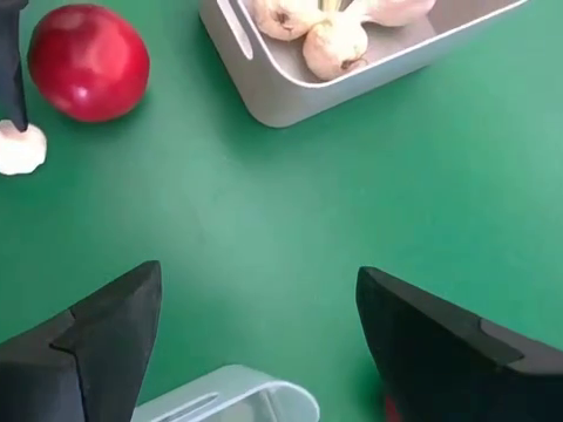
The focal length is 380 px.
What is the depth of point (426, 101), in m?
0.310
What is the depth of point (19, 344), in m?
0.061
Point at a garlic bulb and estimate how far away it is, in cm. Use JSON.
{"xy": [13, 147], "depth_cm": 22.2}
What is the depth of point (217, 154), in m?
0.277
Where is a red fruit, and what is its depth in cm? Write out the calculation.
Location: (89, 62)
Endpoints: (28, 63), (149, 63)
Size in pixels = 149 - 28 = 121 px
Physical size ≈ 6.9 cm
Depth = focal length × physical size / size in pixels = 380 × 6.9 / 121 = 21.7 cm
